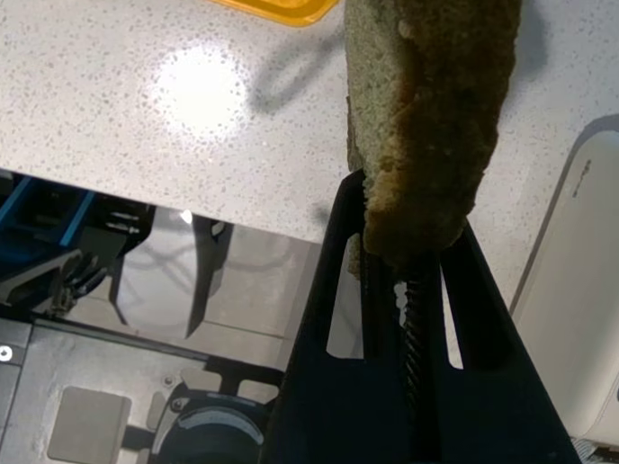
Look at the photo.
The distance between the camera and the surface at (311, 53) comes out to 47 cm.
In this image, the depth of the surface at (289, 17) is roughly 44 cm.
Taking depth into account, the surface at (22, 82) and the surface at (100, 88) are 6 cm apart.
Seen from the camera, the surface at (136, 124) lies at a depth of 47 cm.
